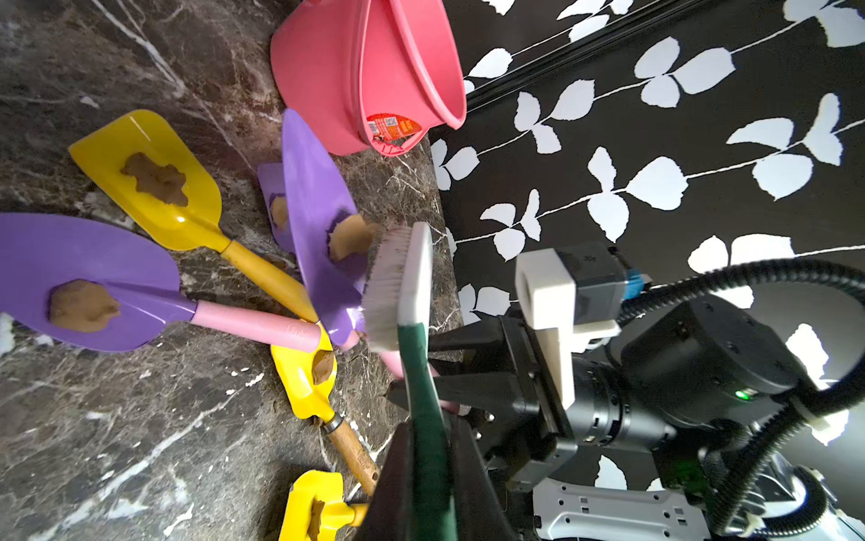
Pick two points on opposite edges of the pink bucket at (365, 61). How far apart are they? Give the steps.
Physical size: about 24.5 cm
Opposite edges: (275, 77), (462, 77)
Apparent size = 462 - 275 = 187 px
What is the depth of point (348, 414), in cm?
35.8
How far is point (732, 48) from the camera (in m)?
0.596
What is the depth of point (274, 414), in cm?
27.7
